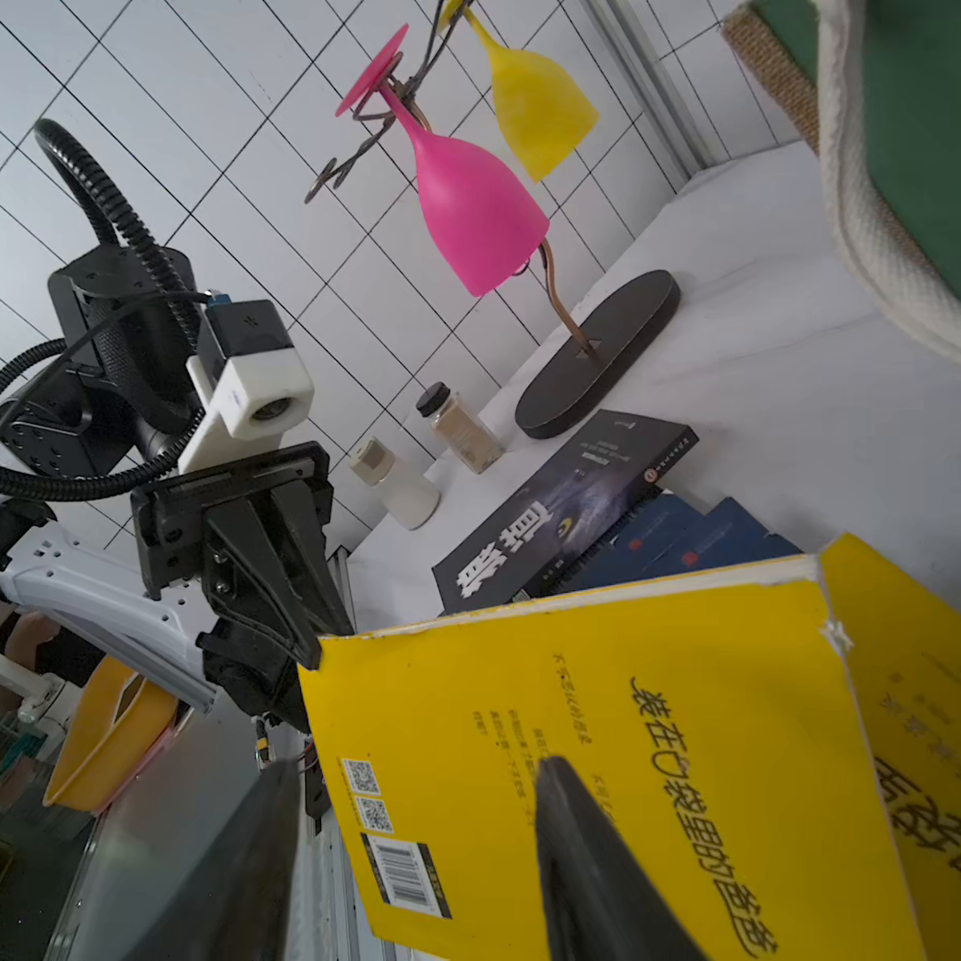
How far do I need to slide sideways to line up with the yellow book at [680, 682]? Roughly 71 mm right for the yellow book at [680, 682].
How far should the hand move laterally to line up with the black book at [600, 475]? From here, 133 mm right.
